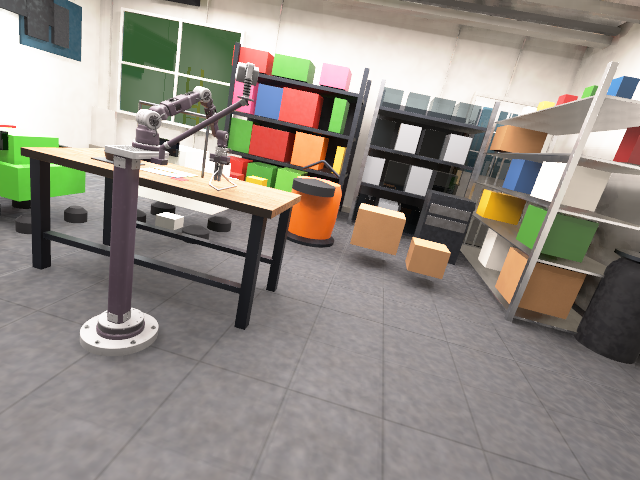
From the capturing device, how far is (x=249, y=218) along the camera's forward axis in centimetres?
460.0

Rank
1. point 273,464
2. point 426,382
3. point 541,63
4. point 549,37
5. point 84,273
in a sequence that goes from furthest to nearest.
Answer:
point 541,63 → point 549,37 → point 84,273 → point 426,382 → point 273,464

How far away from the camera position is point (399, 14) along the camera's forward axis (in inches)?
223.15

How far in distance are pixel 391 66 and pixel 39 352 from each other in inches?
238.62

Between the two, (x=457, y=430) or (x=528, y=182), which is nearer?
(x=457, y=430)

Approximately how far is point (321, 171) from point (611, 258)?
3780mm

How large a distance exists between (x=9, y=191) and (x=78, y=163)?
116.2 cm

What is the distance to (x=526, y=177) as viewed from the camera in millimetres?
3841

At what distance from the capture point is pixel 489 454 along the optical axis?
1.591 metres

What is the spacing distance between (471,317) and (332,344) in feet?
4.995

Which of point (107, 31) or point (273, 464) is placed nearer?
point (273, 464)

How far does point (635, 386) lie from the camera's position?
2484mm

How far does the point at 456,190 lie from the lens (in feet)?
19.463

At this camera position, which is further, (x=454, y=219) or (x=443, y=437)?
(x=454, y=219)

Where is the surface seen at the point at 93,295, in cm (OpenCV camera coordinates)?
(-140.2, 34.3, 213.4)

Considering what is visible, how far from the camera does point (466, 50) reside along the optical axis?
562.4 centimetres

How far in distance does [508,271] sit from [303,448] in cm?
282.0

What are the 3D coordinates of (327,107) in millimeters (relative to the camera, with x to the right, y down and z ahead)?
(130, -2300, 5985)

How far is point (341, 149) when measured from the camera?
5.358m

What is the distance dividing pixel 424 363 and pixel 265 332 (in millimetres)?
1026

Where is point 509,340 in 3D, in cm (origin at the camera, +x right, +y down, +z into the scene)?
(151.8, 80.5, 276.3)

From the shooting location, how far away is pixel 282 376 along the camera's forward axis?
1.797 m

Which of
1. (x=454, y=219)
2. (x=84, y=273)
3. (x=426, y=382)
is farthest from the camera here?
(x=454, y=219)
